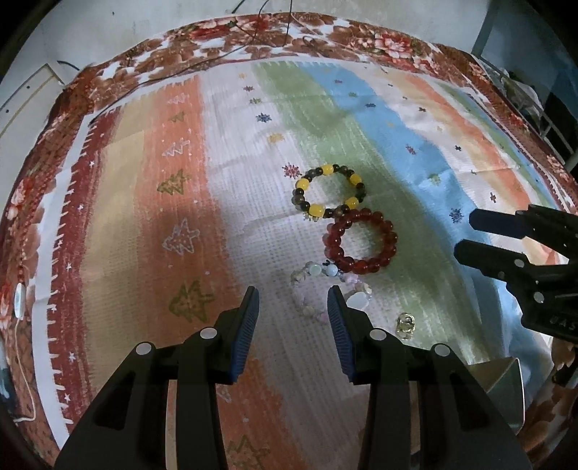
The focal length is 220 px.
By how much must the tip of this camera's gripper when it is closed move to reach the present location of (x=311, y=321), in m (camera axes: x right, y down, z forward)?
(0.015, 0.032, 0.041)

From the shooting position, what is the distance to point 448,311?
18.1 centimetres

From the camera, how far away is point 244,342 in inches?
3.32

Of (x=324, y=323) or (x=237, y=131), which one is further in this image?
(x=237, y=131)

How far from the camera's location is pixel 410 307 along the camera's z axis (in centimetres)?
18.2

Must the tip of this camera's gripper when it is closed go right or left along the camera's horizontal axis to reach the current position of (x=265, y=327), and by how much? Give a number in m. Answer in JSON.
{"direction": "left", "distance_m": 0.021}

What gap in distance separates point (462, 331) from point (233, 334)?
0.23 m

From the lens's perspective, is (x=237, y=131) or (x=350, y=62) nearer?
(x=237, y=131)

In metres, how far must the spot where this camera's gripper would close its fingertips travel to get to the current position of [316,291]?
0.06

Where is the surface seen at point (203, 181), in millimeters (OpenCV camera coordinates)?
(-98, -63, 226)

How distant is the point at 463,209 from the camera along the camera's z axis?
0.777 ft

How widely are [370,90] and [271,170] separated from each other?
323mm

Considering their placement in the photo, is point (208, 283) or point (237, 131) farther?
point (237, 131)

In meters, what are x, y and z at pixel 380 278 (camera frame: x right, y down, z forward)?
(0.082, 0.037, 0.193)

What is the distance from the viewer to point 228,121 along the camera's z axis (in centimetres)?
27.8

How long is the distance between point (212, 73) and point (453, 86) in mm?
875

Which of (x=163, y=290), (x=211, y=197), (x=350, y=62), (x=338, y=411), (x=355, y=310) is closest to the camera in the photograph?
(x=355, y=310)

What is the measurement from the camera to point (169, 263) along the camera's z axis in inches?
7.22

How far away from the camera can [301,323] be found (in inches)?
6.69

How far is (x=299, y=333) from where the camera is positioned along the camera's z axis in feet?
0.54

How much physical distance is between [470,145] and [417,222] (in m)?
0.32

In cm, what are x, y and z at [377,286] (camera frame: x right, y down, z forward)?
(7.8, 4.3, 19.0)

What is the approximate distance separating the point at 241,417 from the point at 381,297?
6.20 inches

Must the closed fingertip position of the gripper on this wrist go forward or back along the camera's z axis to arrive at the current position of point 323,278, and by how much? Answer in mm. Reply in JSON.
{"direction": "forward", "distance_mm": 59}

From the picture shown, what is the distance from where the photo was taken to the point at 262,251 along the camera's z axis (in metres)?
0.20

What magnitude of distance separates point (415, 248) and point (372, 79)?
17.17 inches

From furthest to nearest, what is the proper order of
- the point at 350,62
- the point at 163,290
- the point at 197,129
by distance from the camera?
1. the point at 350,62
2. the point at 197,129
3. the point at 163,290
